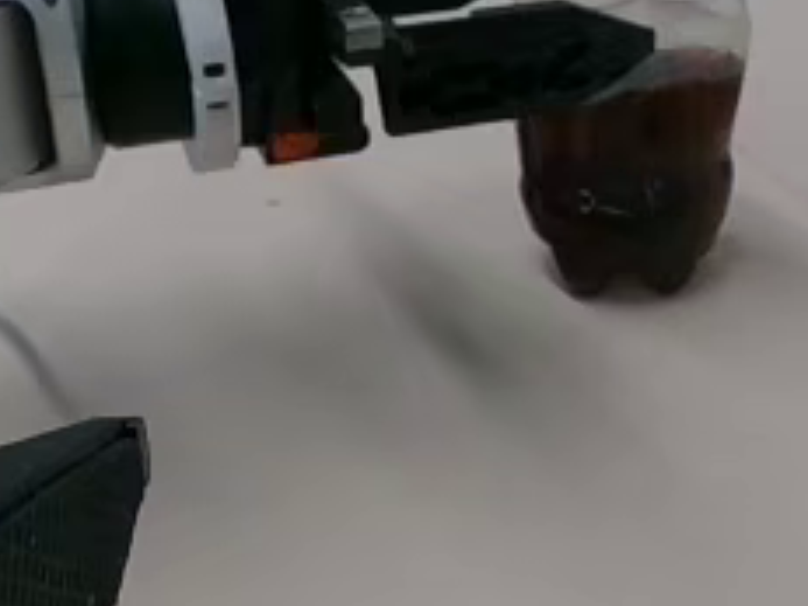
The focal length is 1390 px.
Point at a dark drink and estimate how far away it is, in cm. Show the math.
Pixel: (631, 173)
Edges: (524, 177), (730, 169)
Span in pixels = sqrt((730 - 524)^2 + (177 - 169)^2) = 206 px
Physical span: about 6.2 cm
Depth = focal length * physical span / span in pixels = 1390 * 6.2 / 206 = 41.8 cm
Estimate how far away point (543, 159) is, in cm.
40.4
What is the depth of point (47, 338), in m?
0.434
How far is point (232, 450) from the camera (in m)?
0.386
